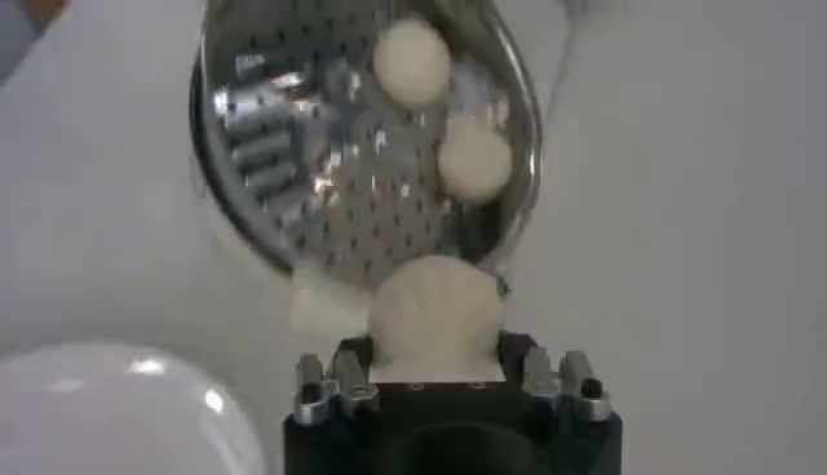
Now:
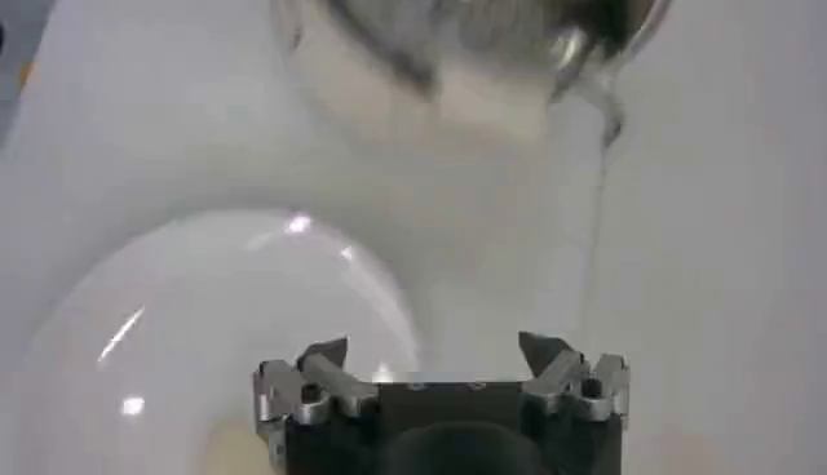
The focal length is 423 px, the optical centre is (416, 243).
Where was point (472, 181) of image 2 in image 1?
[361, 321]
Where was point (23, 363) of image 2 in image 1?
out of view
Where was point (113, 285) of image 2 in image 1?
out of view
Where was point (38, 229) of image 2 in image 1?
out of view
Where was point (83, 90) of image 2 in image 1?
out of view
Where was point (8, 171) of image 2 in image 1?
out of view
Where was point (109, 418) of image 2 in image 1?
out of view
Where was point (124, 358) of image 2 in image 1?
out of view
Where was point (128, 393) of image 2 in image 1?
out of view
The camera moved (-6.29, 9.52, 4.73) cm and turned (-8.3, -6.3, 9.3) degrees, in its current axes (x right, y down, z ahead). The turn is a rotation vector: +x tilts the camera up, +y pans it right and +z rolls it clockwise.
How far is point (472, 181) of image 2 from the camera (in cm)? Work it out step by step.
In image 1: (361, 321)
Lens distortion: small
Without the rotation = (361, 321) rotated by (8.3, 6.3, -9.3) degrees = (416, 263)
Disparity in y = 263 - 181 = 82 px
Pixels from centre = 263 - 243 = 20 px
Depth = (focal length * move down - pixels from centre * move ahead) / disparity = (423 * 9.52 - 20 * 4.73) / 82 = (4026.96 - 94.6) / 82 = 3932.36 / 82 = 48.0 cm
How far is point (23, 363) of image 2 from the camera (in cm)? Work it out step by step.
In image 1: out of view, so can't triangulate
Depth ≈ 29.7 cm
